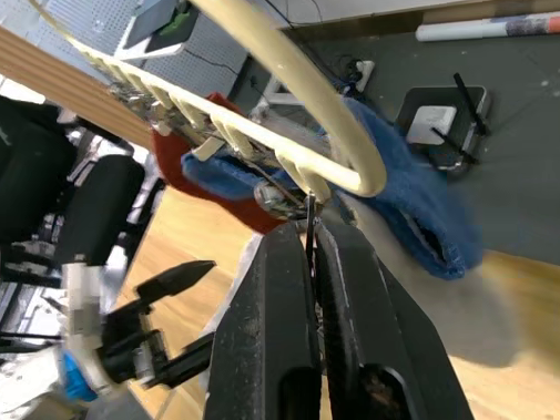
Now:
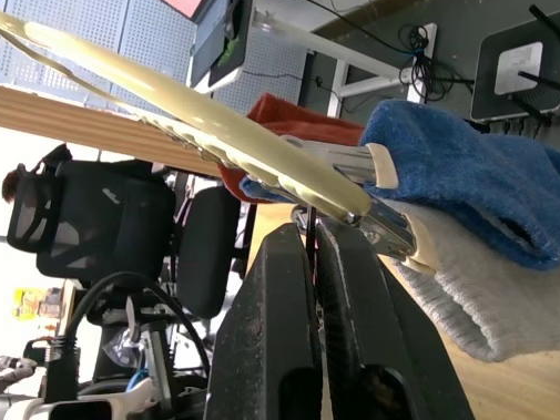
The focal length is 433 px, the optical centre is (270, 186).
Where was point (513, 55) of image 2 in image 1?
[430, 112]
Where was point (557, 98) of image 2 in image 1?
[455, 159]
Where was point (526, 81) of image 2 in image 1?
[435, 137]
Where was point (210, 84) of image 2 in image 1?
[146, 50]
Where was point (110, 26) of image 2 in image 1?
out of view
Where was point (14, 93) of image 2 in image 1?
out of view
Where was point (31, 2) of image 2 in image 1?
out of view
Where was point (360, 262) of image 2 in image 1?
on the gripper
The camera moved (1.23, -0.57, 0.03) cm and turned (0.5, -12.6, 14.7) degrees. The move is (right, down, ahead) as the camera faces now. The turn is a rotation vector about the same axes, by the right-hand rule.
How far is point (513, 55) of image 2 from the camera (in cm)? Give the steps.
Same point in image 1: (430, 112)
Lens distortion: small
Corrected for the turn = (430, 112) rotated by (-0.5, 12.6, -14.7) degrees = (521, 53)
Shift in x = 521 - 513 = 8 px, too small to triangulate
Depth by eye: about 109.4 cm
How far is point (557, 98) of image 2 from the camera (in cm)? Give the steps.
Same point in image 1: (455, 159)
Lens distortion: small
Corrected for the turn = (455, 159) rotated by (-0.5, 12.6, -14.7) degrees = (565, 94)
Shift in x = 565 - 557 = 8 px, too small to triangulate
Depth by eye: about 97.7 cm
